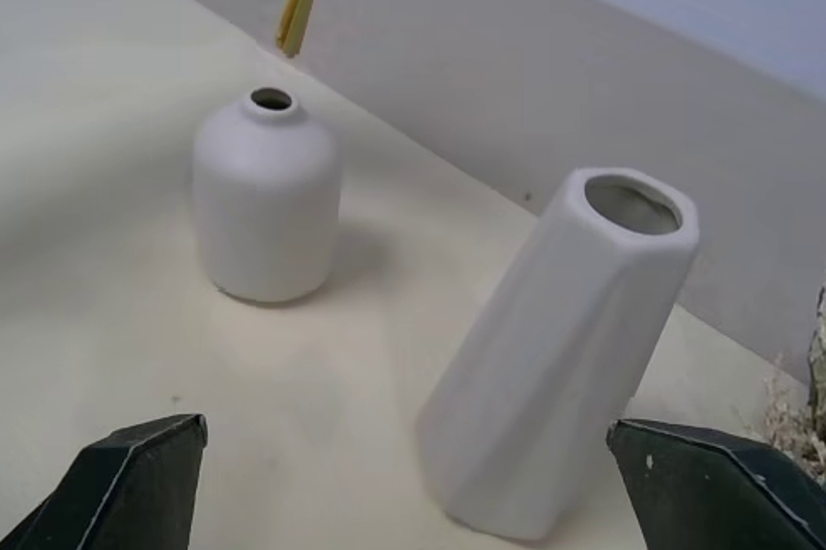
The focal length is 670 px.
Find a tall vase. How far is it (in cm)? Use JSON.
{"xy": [552, 361], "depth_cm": 22.2}
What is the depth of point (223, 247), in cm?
32.8
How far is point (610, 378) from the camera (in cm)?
22.5
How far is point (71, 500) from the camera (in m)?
0.07
